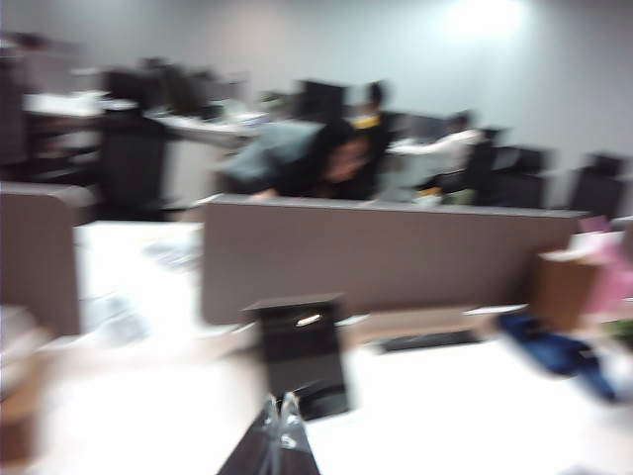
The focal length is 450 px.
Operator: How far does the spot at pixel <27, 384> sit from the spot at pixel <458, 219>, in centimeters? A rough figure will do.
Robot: Around 99 cm
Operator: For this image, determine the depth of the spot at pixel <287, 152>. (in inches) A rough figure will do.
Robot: Around 76 in
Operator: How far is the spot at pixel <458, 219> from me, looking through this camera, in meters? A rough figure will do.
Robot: Around 1.19 m
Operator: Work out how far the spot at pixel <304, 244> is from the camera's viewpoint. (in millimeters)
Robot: Around 1029 mm
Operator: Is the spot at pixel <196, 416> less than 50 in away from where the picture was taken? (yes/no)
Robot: Yes
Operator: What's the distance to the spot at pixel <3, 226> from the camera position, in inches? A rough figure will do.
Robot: Around 29 in
